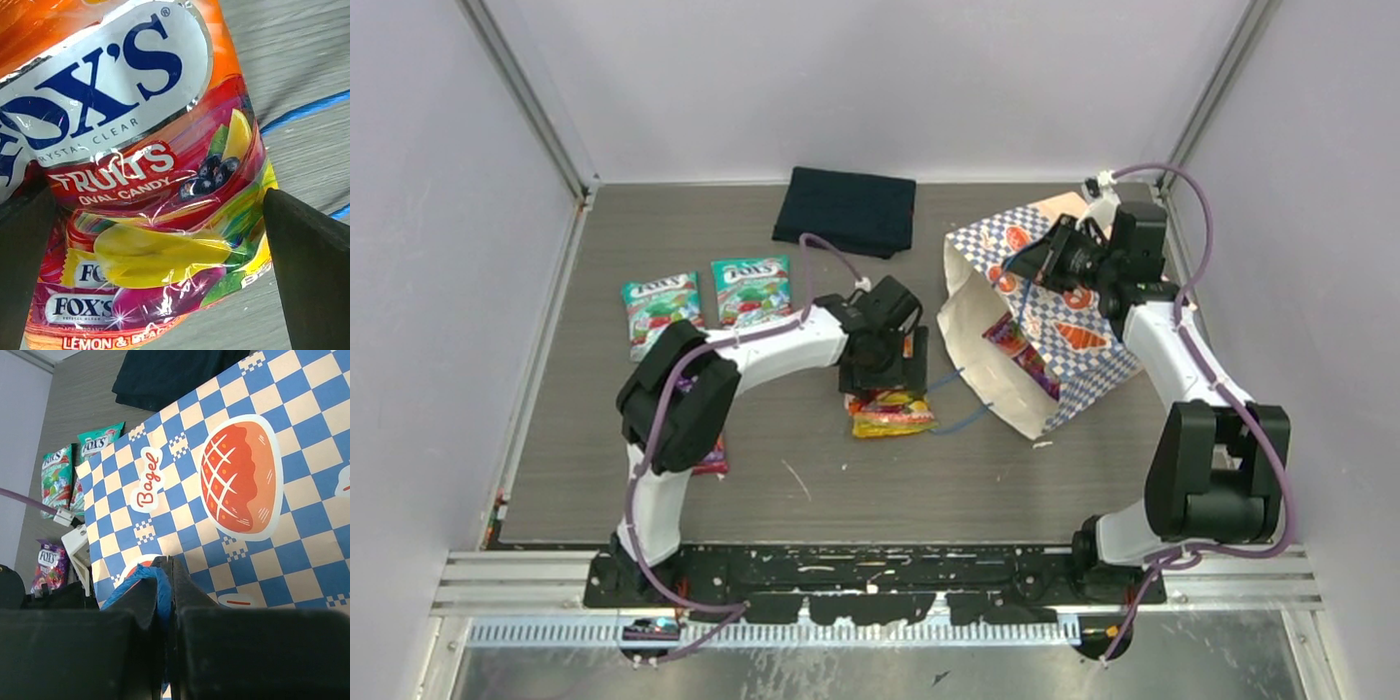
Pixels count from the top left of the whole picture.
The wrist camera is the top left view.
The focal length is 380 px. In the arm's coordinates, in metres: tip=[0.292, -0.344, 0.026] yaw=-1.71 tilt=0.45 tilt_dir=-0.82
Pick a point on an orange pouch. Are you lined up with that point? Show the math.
Orange pouch: at (74, 80)
Spot straight below the gripper: (155, 192)
Offset right in the picture: about -0.027 m
Offset up in the picture: about 0.057 m
Picture right, in the arm's axes = (cos(yaw), sin(yaw)) = (cos(-1.71), sin(-1.71)) = (-0.139, -0.990)
Picture up, in the arm's axes = (-sin(yaw), cos(yaw)) = (0.990, -0.139)
Move = offset right * picture right + offset up * picture up = -0.027 * (-0.139, -0.990) + 0.057 * (0.990, -0.139) = (0.060, 0.019) m
Target = tip + move = (0.292, -0.344) + (0.060, 0.019) = (0.352, -0.325) m
Length of the move = sqrt(0.060^2 + 0.019^2) = 0.063 m
Lined up (within 0.02 m)? 0.063 >= 0.02, so no
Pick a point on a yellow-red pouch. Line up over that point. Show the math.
Yellow-red pouch: at (142, 303)
Spot straight below the gripper: (155, 192)
Offset right in the picture: about -0.013 m
Offset up in the picture: about -0.023 m
Picture right, in the arm's axes = (cos(yaw), sin(yaw)) = (cos(-1.71), sin(-1.71)) = (-0.139, -0.990)
Picture up, in the arm's axes = (-sin(yaw), cos(yaw)) = (0.990, -0.139)
Move = offset right * picture right + offset up * picture up = -0.013 * (-0.139, -0.990) + (-0.023) * (0.990, -0.139) = (-0.021, 0.016) m
Target = tip + move = (0.292, -0.344) + (-0.021, 0.016) = (0.271, -0.328) m
Length of the move = sqrt((-0.021)^2 + 0.016^2) = 0.026 m
Already lined up (within 0.02 m)? 0.026 >= 0.02, so no
